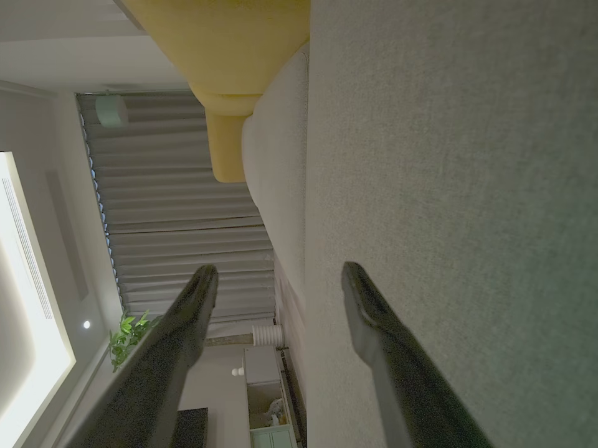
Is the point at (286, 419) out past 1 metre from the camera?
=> yep
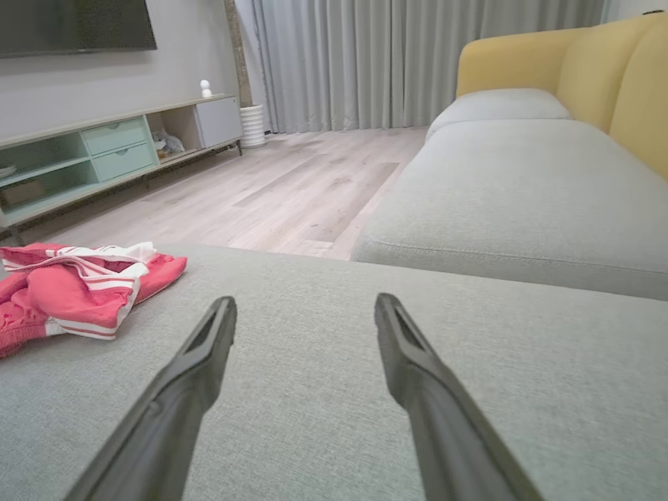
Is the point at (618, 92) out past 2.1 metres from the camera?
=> nope
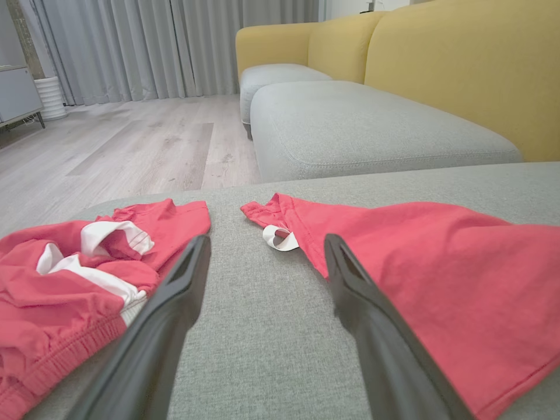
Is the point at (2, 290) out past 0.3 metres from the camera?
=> nope
